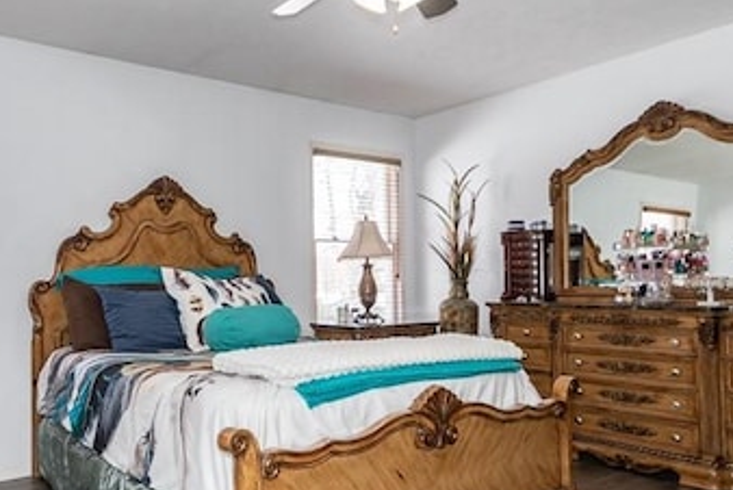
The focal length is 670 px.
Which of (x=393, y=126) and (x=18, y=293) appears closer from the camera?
(x=18, y=293)

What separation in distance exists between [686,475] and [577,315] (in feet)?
3.32

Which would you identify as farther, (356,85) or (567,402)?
(356,85)

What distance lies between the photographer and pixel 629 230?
15.2ft

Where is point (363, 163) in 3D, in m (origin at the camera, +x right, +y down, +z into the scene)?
(-0.06, -0.69, 5.76)

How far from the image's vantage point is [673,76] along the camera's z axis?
14.8 feet

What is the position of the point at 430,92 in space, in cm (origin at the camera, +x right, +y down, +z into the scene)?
(46, -118, 529)

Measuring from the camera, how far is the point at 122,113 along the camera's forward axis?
416 cm

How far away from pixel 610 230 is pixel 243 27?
2.75 metres

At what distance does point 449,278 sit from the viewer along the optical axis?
5.75 meters

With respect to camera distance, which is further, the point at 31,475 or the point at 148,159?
the point at 148,159

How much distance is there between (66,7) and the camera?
3.27 meters

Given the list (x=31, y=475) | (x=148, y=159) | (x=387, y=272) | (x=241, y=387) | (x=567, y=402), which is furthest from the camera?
(x=387, y=272)

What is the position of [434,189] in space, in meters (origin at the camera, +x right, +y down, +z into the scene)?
(0.55, -0.48, 5.94)

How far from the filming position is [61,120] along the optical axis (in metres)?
3.85

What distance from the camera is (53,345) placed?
3683mm

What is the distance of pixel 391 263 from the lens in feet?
19.4

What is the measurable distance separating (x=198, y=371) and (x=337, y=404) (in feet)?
2.01

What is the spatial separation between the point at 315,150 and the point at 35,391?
280cm

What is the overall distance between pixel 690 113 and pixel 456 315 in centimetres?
197

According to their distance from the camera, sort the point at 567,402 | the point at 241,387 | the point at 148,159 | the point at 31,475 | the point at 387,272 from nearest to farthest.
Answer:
the point at 241,387 → the point at 567,402 → the point at 31,475 → the point at 148,159 → the point at 387,272

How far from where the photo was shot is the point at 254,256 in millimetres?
4815

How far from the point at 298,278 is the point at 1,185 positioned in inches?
89.7
